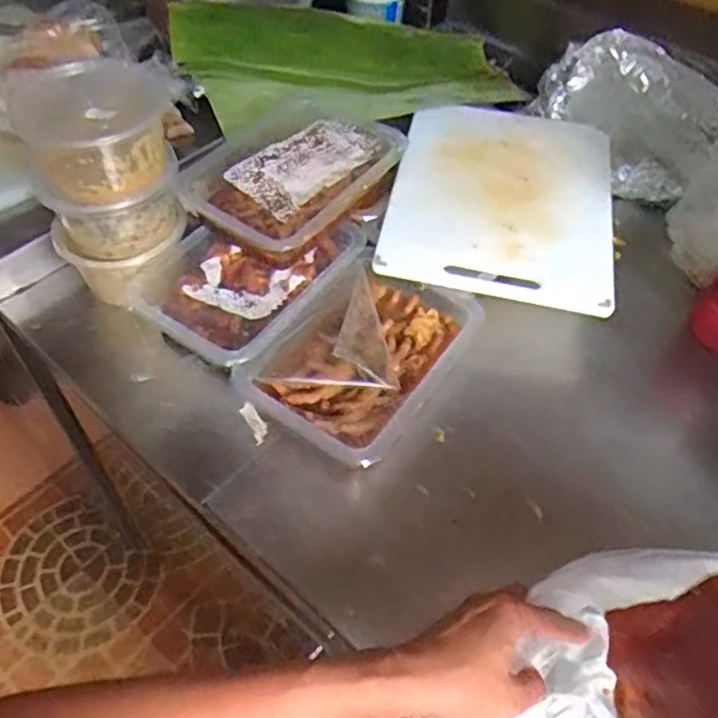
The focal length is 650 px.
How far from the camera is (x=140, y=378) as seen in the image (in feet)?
1.853

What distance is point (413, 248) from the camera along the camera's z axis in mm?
593

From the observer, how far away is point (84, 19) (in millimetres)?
756

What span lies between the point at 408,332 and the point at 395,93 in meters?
0.311

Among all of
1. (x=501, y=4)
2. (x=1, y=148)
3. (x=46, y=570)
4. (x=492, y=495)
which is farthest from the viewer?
(x=46, y=570)

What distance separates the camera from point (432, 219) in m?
0.611

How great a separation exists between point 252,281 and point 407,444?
0.197 metres

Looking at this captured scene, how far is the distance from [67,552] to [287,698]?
1.104 meters

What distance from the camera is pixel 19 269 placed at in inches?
23.94

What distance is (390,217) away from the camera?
0.615 metres

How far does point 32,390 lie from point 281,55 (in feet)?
3.343

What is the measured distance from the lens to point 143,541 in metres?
1.272

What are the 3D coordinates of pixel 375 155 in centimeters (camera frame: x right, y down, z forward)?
(1.6, -19.3, 61.8)

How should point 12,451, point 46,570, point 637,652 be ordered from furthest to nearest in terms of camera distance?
point 12,451 > point 46,570 > point 637,652

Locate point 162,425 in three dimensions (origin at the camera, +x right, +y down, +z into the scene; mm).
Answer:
(-177, 60, 591)

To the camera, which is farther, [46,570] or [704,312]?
[46,570]

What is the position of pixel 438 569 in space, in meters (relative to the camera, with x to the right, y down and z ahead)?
(0.060, 0.159, 0.492)

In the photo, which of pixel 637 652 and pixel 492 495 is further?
pixel 492 495

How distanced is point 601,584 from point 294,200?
39.1cm

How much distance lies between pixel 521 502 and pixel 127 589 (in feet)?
3.220

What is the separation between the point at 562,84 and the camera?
0.720m

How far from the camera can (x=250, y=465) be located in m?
0.524
